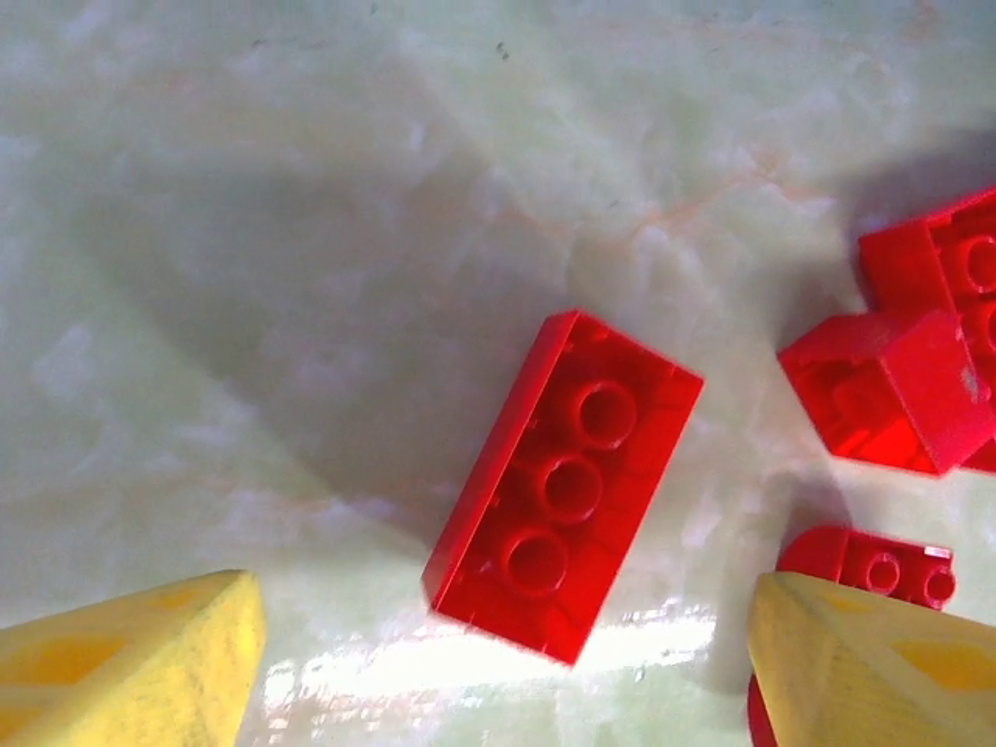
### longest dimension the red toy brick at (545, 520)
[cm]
6.4 cm.

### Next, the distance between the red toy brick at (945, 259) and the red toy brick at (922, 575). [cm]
7.3 cm.

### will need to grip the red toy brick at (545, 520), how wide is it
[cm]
3.6 cm.

